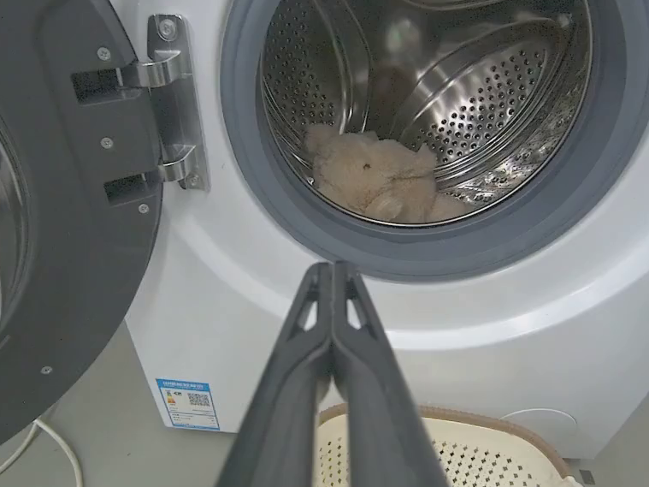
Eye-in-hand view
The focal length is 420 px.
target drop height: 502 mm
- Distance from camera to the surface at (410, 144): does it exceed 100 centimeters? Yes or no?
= no
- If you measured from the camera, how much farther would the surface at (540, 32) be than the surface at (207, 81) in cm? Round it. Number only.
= 35
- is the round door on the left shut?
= no, it's open
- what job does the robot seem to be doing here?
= loading or unloading laundry
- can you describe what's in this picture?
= a dark gripper points at an open white front-loading washing machine with a fluffy, cream-coloured plush item inside, and there's a cream basket with holes on the floor below.
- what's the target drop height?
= 502 mm
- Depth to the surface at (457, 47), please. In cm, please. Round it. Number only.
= 73
